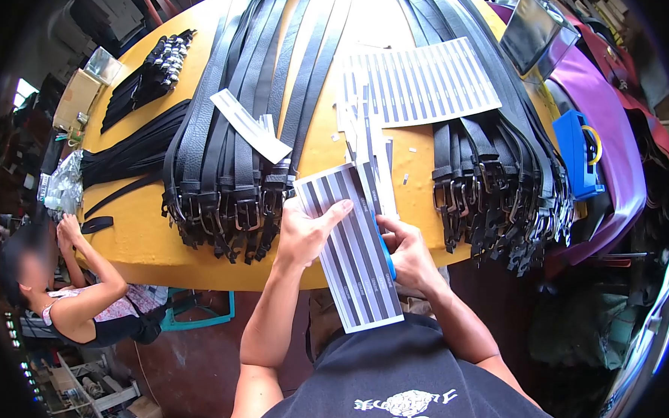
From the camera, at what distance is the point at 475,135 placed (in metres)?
0.332

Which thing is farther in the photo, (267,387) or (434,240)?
(434,240)

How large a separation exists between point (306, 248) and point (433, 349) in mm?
274

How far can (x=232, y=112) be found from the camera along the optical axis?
0.417m

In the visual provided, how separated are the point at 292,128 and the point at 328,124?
0.074 metres

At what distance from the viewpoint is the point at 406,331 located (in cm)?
39.3

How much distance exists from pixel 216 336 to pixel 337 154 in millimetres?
1597

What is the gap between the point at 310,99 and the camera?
453 mm

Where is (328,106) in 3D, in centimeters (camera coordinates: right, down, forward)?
(-1.3, -21.2, 44.6)

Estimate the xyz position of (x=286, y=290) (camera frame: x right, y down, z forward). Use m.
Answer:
(-0.063, 0.105, 0.284)

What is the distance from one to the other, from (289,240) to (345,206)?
80mm

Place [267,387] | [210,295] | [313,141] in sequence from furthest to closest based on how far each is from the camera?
[210,295], [313,141], [267,387]

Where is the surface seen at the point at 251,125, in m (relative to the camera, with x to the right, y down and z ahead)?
(-0.169, -0.170, 0.431)

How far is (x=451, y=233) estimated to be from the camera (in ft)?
1.180

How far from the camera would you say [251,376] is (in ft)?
0.855

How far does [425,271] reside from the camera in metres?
0.274

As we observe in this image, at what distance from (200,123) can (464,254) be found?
1.946 feet

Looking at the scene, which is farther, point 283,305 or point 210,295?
point 210,295

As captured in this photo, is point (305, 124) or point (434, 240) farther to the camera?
point (305, 124)

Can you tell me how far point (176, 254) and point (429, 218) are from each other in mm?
554

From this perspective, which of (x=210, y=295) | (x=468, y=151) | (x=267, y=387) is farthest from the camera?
(x=210, y=295)

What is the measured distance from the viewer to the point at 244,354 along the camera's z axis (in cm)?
30.0

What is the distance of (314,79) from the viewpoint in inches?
18.09
